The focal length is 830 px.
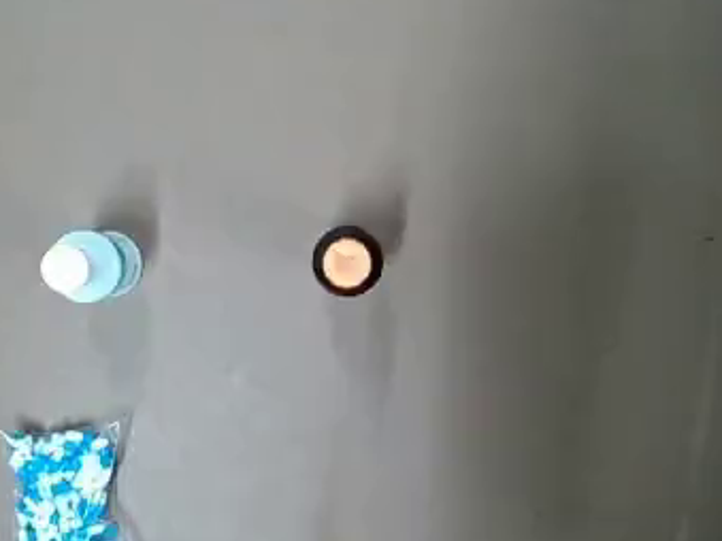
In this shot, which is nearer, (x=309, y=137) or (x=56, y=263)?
(x=56, y=263)

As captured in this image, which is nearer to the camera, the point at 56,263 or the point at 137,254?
the point at 56,263

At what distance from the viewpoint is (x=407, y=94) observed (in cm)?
58.6

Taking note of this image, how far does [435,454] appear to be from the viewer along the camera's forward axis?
59.1 cm

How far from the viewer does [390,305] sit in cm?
58.9

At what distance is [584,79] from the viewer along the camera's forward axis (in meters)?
0.586

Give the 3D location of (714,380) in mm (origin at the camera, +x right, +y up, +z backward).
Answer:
(250, -79, -591)

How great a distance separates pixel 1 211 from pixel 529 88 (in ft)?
1.255

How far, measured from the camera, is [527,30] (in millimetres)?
585

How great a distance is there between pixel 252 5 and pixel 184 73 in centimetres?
6.6

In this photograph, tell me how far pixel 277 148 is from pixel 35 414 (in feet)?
0.862

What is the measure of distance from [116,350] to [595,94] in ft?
1.253

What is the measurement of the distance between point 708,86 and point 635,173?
0.076 metres

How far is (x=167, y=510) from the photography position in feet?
1.944

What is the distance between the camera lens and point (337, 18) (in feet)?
1.917

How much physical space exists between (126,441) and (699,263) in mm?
428

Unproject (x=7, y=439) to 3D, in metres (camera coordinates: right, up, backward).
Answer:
(-0.260, -0.124, -0.586)

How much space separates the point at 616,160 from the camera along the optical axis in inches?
23.12

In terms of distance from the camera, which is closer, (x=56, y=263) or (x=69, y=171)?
(x=56, y=263)

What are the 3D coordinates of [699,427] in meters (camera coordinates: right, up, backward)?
(0.241, -0.112, -0.591)

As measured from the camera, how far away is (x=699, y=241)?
0.589m
